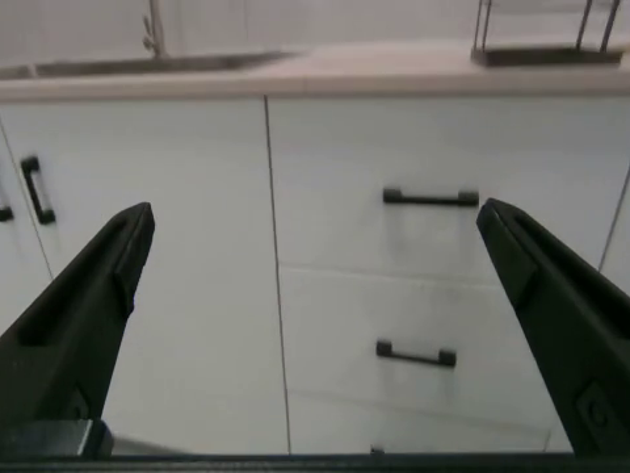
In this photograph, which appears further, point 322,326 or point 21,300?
point 21,300

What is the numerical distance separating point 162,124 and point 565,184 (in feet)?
1.464

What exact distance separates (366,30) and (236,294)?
2.286 ft

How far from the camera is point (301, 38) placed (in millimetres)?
1017

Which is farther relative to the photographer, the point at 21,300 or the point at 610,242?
the point at 21,300

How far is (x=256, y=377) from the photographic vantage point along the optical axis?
0.649m

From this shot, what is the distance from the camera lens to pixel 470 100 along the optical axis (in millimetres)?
427

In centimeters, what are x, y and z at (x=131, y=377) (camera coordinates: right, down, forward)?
(-31.7, 24.4, 72.3)

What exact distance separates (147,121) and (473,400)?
1.793 ft

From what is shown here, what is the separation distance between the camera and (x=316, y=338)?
1.939ft

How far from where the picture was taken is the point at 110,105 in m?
0.513

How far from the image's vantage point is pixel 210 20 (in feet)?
3.439

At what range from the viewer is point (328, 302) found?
564 millimetres

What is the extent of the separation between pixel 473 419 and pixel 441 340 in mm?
135

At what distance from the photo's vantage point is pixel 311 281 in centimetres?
55.7

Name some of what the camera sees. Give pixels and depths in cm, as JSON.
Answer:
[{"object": "drawer fronts", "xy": [428, 288], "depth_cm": 52.3}]

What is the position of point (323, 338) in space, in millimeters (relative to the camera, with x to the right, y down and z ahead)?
(11, 139, 589)

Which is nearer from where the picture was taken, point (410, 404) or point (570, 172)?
point (570, 172)
